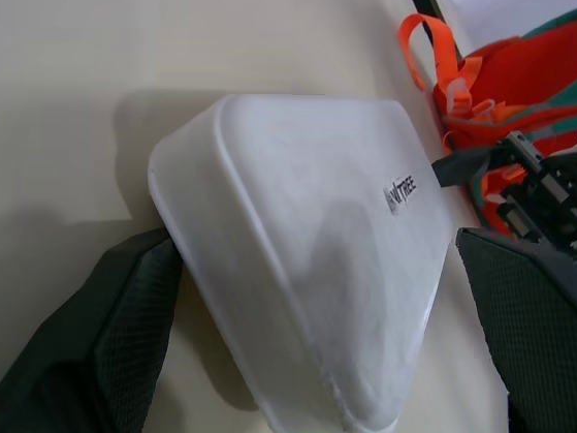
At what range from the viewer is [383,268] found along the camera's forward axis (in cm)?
10.5

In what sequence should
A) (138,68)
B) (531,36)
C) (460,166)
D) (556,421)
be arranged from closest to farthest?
(556,421), (138,68), (460,166), (531,36)

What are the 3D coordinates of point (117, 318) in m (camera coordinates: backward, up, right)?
(-0.063, -0.016, -0.026)

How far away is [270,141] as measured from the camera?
0.084 m

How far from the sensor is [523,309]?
74 millimetres

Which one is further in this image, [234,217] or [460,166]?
[460,166]

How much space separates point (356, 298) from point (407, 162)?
3.57 inches

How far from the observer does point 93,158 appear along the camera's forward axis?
0.088m

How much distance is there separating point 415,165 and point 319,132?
0.079m

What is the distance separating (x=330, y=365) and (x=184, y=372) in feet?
0.110

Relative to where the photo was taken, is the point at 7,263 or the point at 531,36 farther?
the point at 531,36

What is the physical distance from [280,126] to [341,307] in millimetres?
41

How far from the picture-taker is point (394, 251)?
0.385 feet

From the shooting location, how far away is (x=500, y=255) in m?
0.083

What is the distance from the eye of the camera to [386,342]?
0.091m

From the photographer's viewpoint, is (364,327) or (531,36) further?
(531,36)

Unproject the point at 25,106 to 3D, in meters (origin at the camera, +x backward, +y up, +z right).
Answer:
(-0.079, 0.021, -0.051)

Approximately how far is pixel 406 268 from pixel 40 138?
97mm

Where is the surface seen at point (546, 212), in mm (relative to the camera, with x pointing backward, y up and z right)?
(-246, 3, 158)

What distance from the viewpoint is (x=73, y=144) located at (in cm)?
8.5

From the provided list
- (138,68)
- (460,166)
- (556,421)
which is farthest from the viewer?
(460,166)

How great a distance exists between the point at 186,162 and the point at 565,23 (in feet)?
1.401

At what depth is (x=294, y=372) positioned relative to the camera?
3.05 inches
